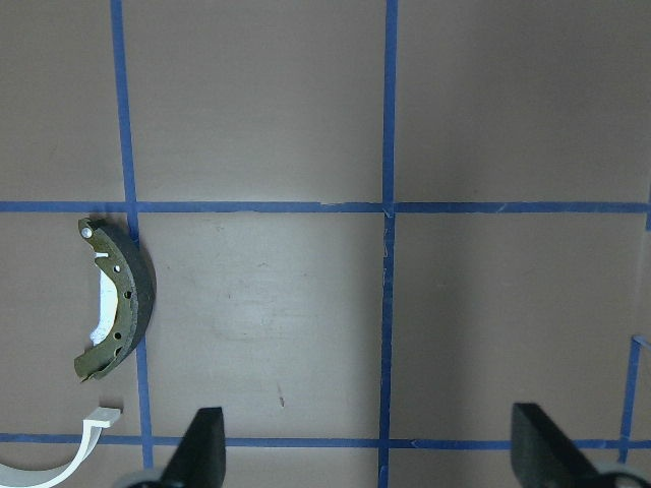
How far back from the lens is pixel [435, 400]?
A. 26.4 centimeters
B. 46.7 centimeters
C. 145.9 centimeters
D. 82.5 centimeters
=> B. 46.7 centimeters
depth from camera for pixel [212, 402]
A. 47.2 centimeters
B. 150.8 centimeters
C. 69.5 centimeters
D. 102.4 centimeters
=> A. 47.2 centimeters
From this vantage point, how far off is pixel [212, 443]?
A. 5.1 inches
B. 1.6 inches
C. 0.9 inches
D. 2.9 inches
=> A. 5.1 inches
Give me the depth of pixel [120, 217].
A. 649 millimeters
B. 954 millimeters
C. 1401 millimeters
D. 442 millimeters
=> D. 442 millimeters
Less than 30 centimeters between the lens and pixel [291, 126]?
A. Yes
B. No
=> B. No
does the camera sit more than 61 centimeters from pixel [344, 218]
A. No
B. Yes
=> A. No
